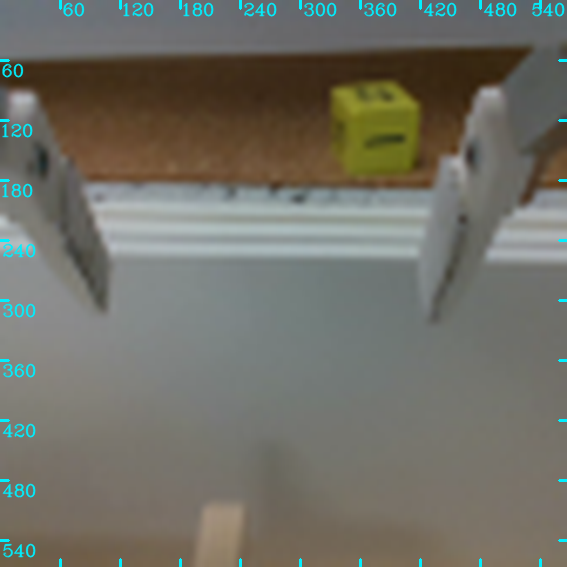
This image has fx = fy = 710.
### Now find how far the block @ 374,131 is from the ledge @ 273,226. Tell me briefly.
About 68 millimeters.

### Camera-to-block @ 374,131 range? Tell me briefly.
Looks like 348 millimeters.

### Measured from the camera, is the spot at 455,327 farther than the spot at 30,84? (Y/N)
N.

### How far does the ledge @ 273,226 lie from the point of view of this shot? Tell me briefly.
Depth: 341 millimeters.

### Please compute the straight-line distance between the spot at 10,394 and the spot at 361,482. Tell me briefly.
Around 190 millimeters.

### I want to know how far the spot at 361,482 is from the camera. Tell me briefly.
It's about 390 millimeters away.

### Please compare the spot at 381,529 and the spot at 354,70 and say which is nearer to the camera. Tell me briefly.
The nearer one is the spot at 381,529.

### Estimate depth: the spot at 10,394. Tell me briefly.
It's about 362 millimeters away.

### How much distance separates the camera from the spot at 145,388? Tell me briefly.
It's about 359 millimeters away.

